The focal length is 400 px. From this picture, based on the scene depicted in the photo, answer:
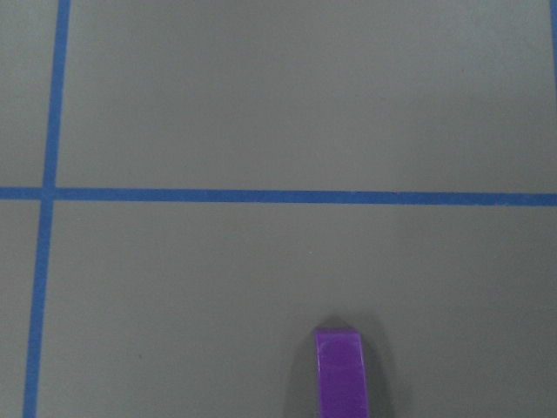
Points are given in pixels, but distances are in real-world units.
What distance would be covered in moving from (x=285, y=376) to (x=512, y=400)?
16.8 cm

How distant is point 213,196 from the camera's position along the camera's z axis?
31.4cm

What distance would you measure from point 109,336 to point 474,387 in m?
0.28

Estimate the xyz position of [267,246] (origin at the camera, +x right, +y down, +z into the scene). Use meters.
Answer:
(-0.009, 0.027, 0.310)

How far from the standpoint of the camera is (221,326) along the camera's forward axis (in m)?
0.30

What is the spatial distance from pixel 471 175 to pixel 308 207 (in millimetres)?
130

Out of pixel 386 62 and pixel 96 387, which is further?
pixel 386 62

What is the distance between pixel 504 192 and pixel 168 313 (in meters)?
0.27

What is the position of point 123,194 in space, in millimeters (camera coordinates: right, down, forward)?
(-121, -13, 314)

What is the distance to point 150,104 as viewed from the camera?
0.32m

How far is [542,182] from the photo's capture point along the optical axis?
1.034ft

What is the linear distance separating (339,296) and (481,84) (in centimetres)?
20.3

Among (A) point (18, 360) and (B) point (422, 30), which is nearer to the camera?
(A) point (18, 360)

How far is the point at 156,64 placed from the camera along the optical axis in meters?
0.33

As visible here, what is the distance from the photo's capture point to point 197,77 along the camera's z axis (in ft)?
1.06

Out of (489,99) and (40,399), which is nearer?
(40,399)

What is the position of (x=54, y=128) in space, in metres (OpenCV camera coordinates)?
(-0.177, -0.065, 0.319)

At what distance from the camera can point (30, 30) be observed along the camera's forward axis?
1.074ft

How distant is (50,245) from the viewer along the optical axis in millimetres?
310

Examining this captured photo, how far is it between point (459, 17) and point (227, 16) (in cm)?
19.0

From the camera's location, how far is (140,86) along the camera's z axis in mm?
323
